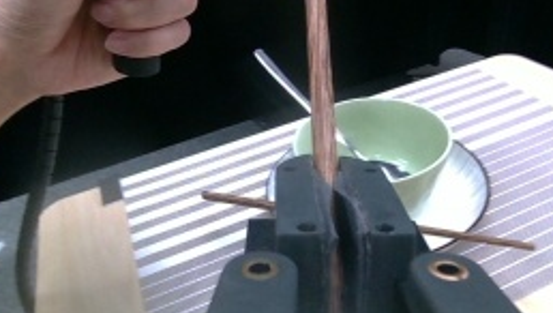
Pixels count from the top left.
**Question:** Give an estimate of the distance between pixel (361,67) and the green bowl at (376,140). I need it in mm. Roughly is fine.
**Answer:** 1291 millimeters

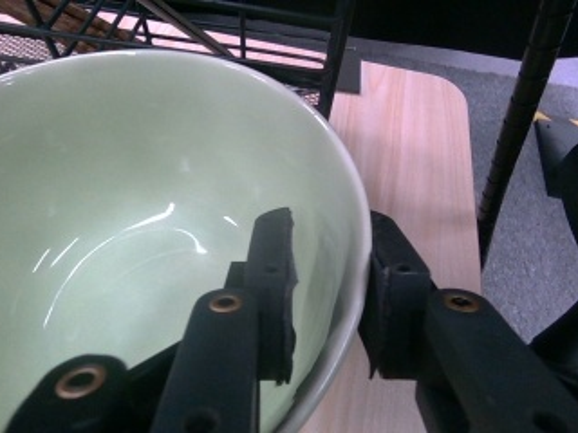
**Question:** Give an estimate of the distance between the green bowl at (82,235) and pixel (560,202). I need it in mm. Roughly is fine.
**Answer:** 1234 millimeters

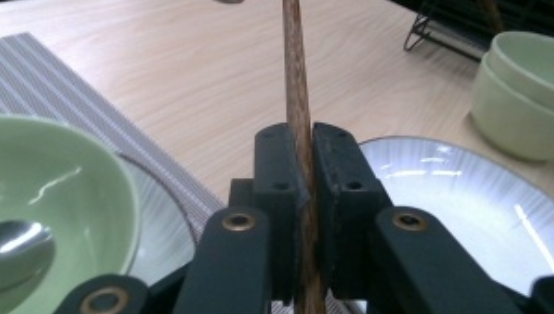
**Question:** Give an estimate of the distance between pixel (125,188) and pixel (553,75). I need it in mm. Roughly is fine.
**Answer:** 417 millimeters

